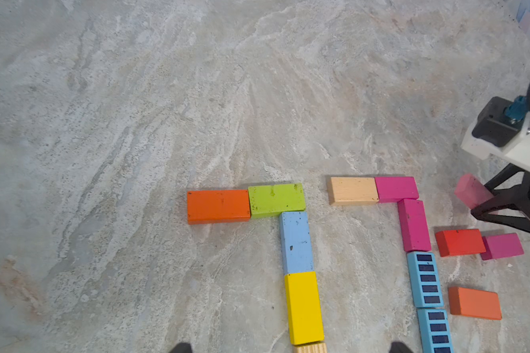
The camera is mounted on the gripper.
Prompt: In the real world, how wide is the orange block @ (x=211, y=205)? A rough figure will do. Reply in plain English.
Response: The breadth of the orange block @ (x=211, y=205) is about 0.03 meters.

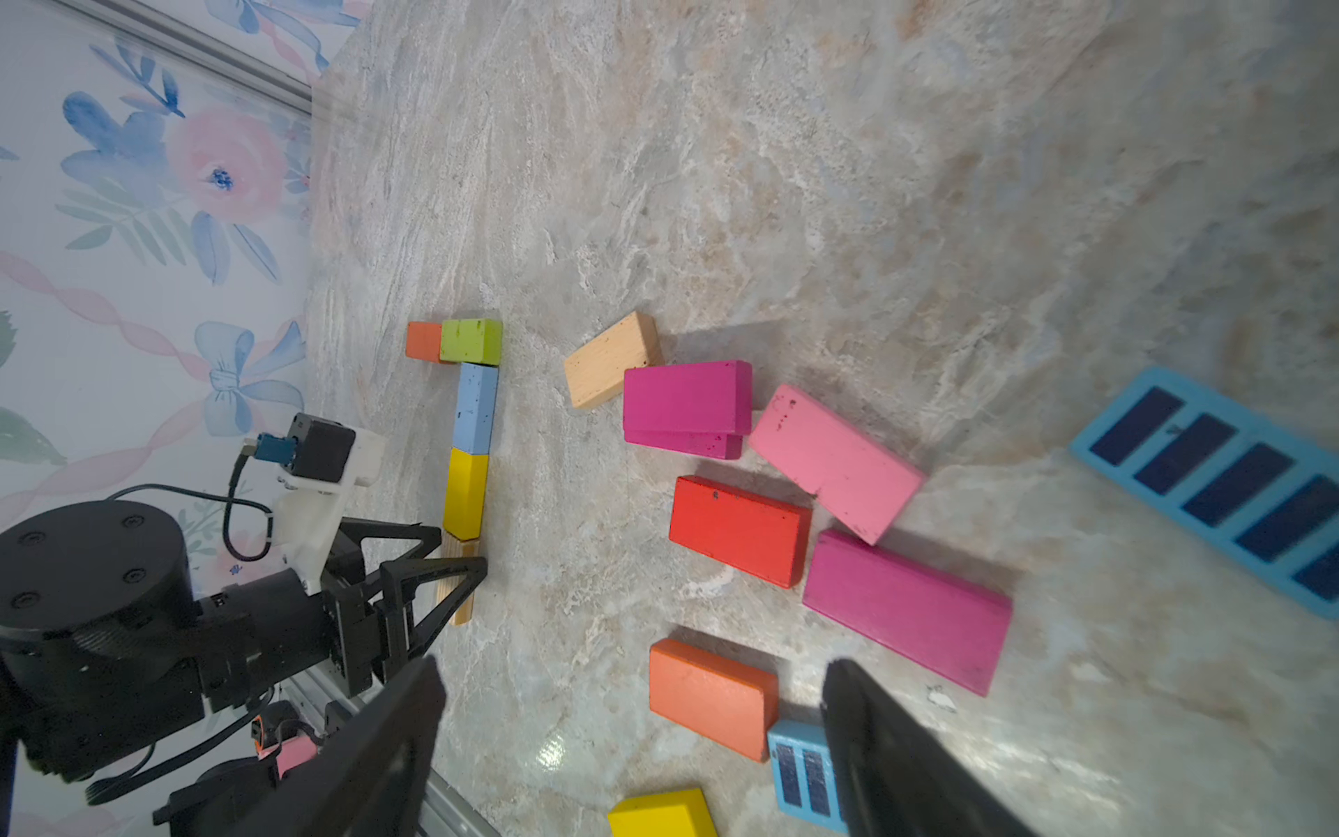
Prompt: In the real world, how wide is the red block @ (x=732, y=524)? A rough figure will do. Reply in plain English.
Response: The breadth of the red block @ (x=732, y=524) is about 0.03 meters.

